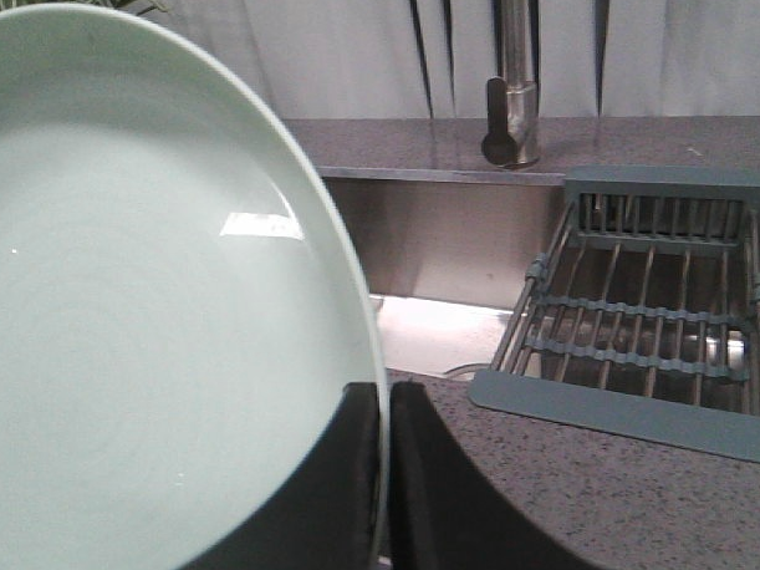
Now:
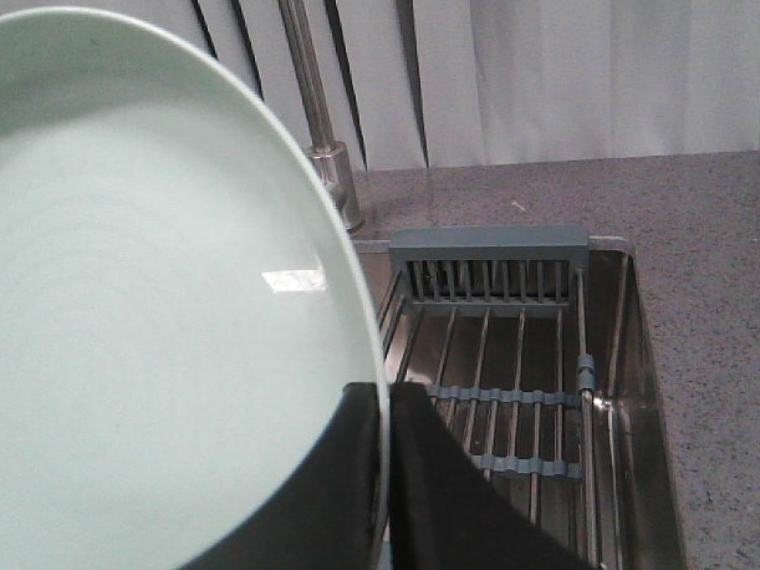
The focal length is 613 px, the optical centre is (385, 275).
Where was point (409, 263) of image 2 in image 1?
[582, 196]
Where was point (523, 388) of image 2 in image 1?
[688, 310]
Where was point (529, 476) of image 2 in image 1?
[693, 375]
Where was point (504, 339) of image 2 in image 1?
[669, 270]
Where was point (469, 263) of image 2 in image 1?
[641, 199]
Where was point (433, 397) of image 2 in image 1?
[595, 313]
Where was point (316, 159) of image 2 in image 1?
[508, 95]
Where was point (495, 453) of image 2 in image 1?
[661, 356]
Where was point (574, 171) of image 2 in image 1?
[751, 125]
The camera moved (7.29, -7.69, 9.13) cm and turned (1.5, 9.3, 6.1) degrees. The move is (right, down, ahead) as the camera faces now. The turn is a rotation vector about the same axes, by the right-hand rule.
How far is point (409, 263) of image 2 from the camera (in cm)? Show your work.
Match in image 1: (582, 196)
Lens distortion: small
With the camera's turn undone = (582, 196) rotated by (-1.5, -9.3, -6.1) degrees = (468, 200)
Parallax in y = 200 - 263 = -63 px
Pixels from centre = 200 - 275 = -75 px
Depth = (focal length * move down - pixels from centre * move ahead) / parallax = (613 * (-7.69) - (-75) * 9.13) / (-63) = (-4713.97 - (-684.75)) / (-63) = -4029.22 / (-63) = 64.0 cm
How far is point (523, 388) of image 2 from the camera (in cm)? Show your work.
Match in image 1: (688, 310)
Lens distortion: small
With the camera's turn undone = (688, 310) rotated by (-1.5, -9.3, -6.1) degrees = (576, 298)
Parallax in y = 298 - 388 = -90 px
Pixels from centre = 298 - 275 = 23 px
Depth = (focal length * move down - pixels from centre * move ahead) / parallax = (613 * (-7.69) - 23 * 9.13) / (-90) = (-4713.97 - 209.99) / (-90) = -4923.96 / (-90) = 54.7 cm
